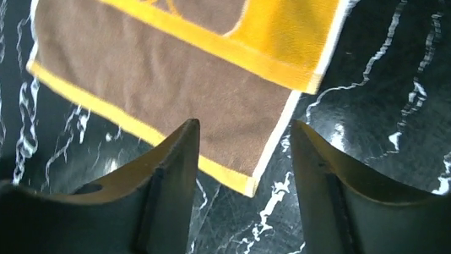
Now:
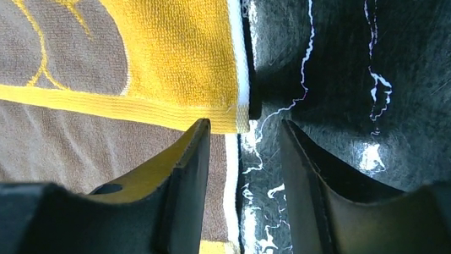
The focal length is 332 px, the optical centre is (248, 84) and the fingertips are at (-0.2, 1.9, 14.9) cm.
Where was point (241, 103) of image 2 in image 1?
[318, 72]
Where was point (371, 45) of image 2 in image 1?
[422, 63]
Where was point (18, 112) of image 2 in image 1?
[116, 20]
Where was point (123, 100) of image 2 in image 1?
[223, 40]
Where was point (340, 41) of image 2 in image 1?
[403, 54]
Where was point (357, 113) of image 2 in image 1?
[394, 106]
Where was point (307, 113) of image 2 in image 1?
[359, 95]
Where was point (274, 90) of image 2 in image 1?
[342, 71]
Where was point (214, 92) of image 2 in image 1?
[301, 58]
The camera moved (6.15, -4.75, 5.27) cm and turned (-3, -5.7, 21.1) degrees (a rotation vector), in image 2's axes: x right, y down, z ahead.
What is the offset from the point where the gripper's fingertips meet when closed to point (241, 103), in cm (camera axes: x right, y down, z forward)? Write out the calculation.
Match in image 1: (318, 72)
Lens distortion: small
Corrected for the turn = (318, 72) rotated by (3, 5.7, -21.1) degrees = (340, 23)
Parallax in x = 340 - 241 = 99 px
Pixels from centre = 340 - 248 = 92 px
Depth = (focal length * move right - pixels from centre * move ahead) / parallax = (332 * 6.15 - 92 * 5.27) / 99 = (2041.8 - 484.84) / 99 = 1556.96 / 99 = 15.7 cm
Right of the camera = (x - centre x) * depth / focal length = (241 - 248) * 15.7 / 332 = -0.3 cm
Down from the camera = (y - centre y) * depth / focal length = (103 - 84) * 15.7 / 332 = 0.9 cm
Offset = (right, down, depth) - fingertips = (-0.3, 0.9, 15.7) - (-0.2, 1.9, 14.9) = (-0.1, -1.0, 0.8) cm
Between the fingers? maybe
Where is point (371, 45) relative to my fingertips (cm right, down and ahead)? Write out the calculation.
Match in image 1: (422, 63)
Lens distortion: small
Corrected for the turn = (422, 63) rotated by (3, 5.7, -21.1) degrees = (444, -28)
Parallax in x = 444 - 371 = 73 px
Pixels from centre = 444 - 248 = 196 px
Depth = (focal length * move right - pixels from centre * move ahead) / parallax = (332 * 6.15 - 196 * 5.27) / 73 = (2041.8 - 1032.92) / 73 = 1008.88 / 73 = 13.8 cm
Right of the camera = (x - centre x) * depth / focal length = (371 - 248) * 13.8 / 332 = 5.1 cm
Down from the camera = (y - centre y) * depth / focal length = (45 - 84) * 13.8 / 332 = -1.6 cm
Offset = (right, down, depth) - fingertips = (5.1, -1.6, 13.8) - (-0.2, 1.9, 14.9) = (5.3, -3.5, -1.1) cm
Between the fingers? no
